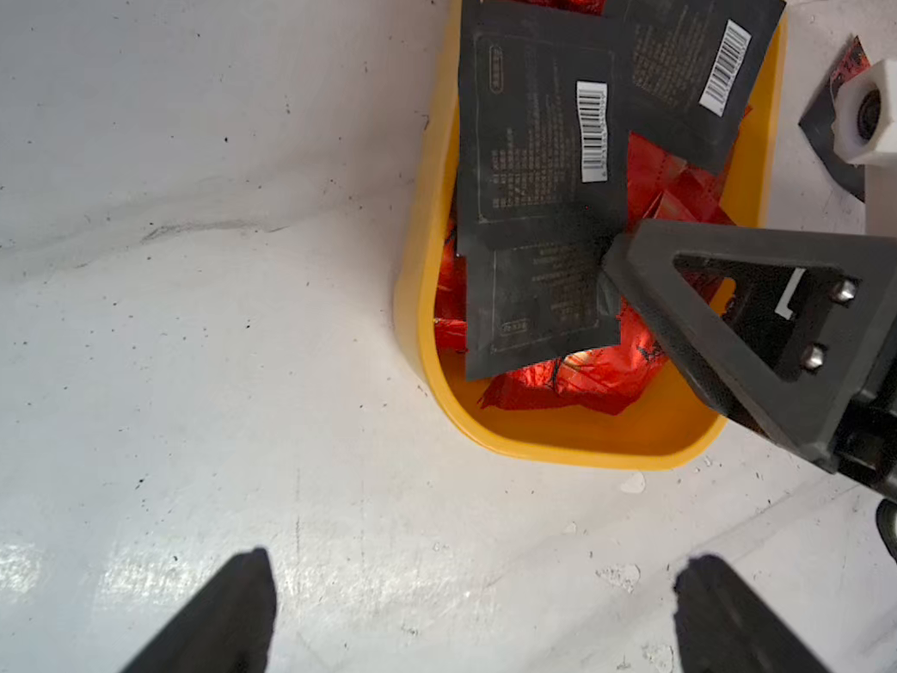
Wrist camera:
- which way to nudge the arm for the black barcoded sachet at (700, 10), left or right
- Confirmed: right.
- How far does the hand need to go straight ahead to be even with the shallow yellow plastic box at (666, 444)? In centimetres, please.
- Around 12.9 centimetres forward.
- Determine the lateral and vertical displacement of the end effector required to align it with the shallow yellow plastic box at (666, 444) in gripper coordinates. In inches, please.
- Move the gripper 3.1 inches to the right and 3.7 inches down.
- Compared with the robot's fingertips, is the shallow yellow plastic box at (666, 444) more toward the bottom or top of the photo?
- The shallow yellow plastic box at (666, 444) is nearer the top of the photo than the robot's fingertips.
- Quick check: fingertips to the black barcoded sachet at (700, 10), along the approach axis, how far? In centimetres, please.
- About 20.2 centimetres.
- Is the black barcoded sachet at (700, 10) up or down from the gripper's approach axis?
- In the gripper's frame, pointing straight at the black barcoded sachet at (700, 10) requires the gripper to move up.
